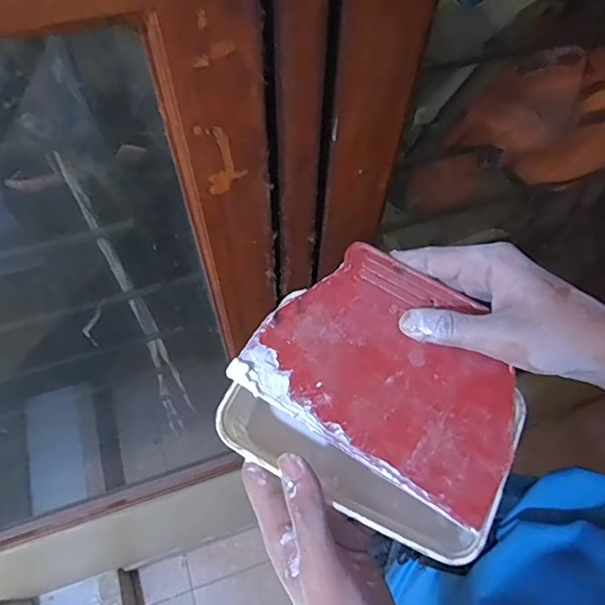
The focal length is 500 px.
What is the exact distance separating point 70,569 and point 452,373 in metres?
1.874

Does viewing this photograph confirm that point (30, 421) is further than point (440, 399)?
Yes

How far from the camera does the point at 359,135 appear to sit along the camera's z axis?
1.054ft

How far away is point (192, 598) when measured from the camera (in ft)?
5.966

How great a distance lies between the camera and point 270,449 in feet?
1.104

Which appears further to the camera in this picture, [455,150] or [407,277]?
[455,150]

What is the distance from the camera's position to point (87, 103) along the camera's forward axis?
0.354m

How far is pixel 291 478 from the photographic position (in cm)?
28.1

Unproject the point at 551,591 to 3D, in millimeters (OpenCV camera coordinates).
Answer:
(180, 209, 361)

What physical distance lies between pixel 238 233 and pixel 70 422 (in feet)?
6.390

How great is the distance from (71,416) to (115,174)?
1.888 metres

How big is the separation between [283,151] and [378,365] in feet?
0.488

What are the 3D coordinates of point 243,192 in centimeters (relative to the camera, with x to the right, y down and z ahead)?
(-3.9, -7.3, 33.3)

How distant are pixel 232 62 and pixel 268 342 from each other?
0.166m

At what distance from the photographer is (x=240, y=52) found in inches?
9.70

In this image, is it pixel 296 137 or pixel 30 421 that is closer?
pixel 296 137

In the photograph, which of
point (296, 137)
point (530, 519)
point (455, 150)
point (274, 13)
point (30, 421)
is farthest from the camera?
point (30, 421)

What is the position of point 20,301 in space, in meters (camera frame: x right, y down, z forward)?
(-0.805, -0.004, 1.431)

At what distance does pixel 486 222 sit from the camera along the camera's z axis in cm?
96.7

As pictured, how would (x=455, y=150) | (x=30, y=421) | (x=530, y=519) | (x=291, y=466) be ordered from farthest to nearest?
(x=30, y=421) → (x=455, y=150) → (x=530, y=519) → (x=291, y=466)

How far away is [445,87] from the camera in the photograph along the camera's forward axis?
49.8 cm

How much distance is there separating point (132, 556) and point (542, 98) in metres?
1.913

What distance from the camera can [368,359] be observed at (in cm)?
32.3
